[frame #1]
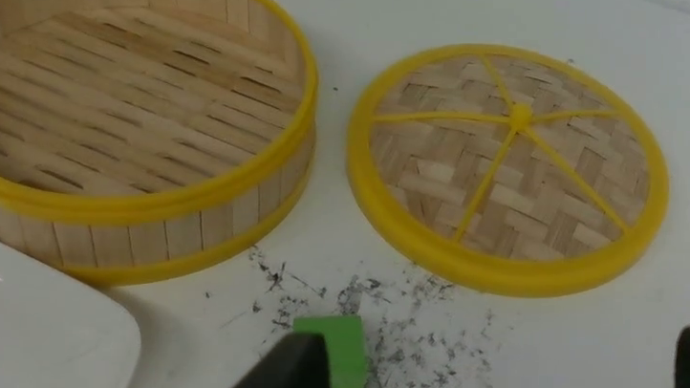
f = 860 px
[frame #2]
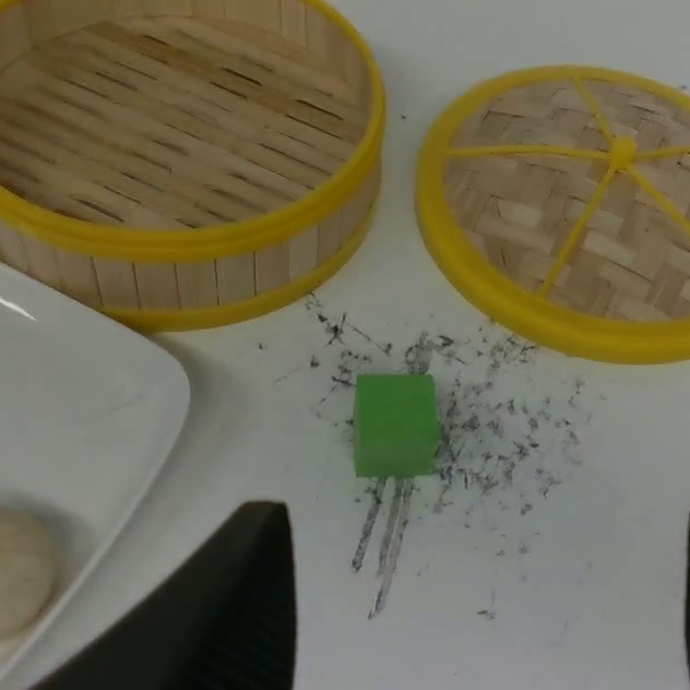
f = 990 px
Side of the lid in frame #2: right.
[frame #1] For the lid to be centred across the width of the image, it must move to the left.
